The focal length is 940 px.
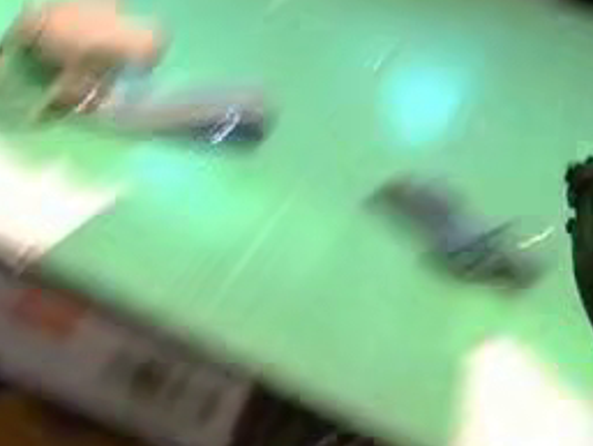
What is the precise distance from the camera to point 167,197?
0.290 meters

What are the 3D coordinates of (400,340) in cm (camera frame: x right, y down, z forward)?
(2.7, 3.1, 27.0)

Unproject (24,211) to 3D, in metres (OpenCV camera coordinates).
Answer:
(-0.077, -0.003, 0.261)

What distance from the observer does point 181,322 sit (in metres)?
0.246

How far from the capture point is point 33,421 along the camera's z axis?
27.7 centimetres

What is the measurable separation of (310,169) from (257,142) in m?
0.021

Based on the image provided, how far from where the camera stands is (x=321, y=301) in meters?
0.273

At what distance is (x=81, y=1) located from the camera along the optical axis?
0.320 meters

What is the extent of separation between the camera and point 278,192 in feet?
1.026

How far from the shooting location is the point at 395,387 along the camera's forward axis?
0.831ft

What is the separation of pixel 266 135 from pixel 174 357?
10.8 cm

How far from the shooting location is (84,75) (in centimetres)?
31.3

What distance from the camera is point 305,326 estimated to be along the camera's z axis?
0.261 metres

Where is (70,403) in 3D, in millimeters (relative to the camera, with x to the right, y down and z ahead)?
(-64, 50, 269)

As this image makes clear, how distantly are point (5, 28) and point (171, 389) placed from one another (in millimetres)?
168
